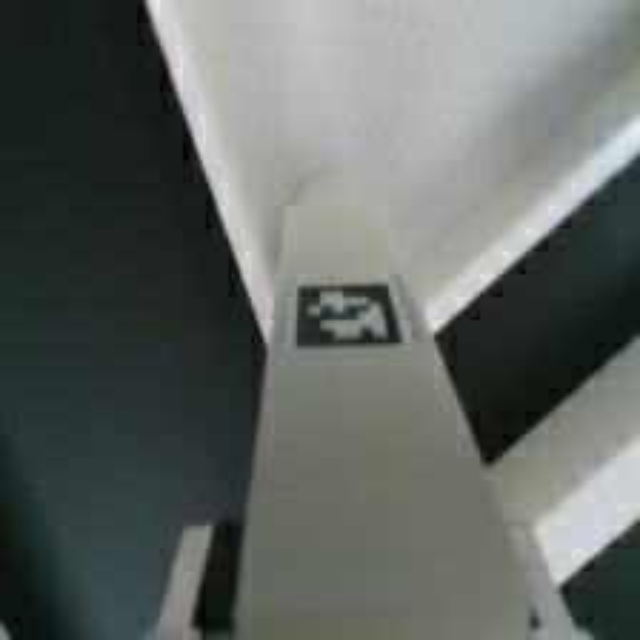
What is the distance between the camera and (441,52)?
163mm

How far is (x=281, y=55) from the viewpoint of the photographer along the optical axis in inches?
6.26

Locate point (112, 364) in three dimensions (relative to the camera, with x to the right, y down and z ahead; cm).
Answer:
(-8.3, 1.1, 17.7)

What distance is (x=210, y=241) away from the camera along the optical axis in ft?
0.560

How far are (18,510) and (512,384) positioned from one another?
0.679 ft

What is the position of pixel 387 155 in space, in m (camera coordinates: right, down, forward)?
(0.023, -0.034, 0.169)

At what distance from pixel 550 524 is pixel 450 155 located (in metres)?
0.086

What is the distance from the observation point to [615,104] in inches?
6.62

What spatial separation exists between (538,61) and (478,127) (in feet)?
0.081

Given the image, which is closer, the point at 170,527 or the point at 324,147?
the point at 324,147

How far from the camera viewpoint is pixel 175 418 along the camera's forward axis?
0.183 metres

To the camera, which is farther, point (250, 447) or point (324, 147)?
point (250, 447)

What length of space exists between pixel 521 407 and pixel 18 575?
217mm

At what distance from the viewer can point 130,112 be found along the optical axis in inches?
6.28

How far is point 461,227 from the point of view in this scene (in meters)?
0.175

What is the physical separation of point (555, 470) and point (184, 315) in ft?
0.482

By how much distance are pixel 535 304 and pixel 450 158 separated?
0.052m

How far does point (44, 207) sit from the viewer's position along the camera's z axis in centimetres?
16.3

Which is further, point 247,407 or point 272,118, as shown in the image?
point 247,407

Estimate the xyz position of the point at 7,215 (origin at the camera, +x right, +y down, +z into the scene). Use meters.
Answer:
(-0.114, -0.020, 0.162)

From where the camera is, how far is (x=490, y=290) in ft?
0.601
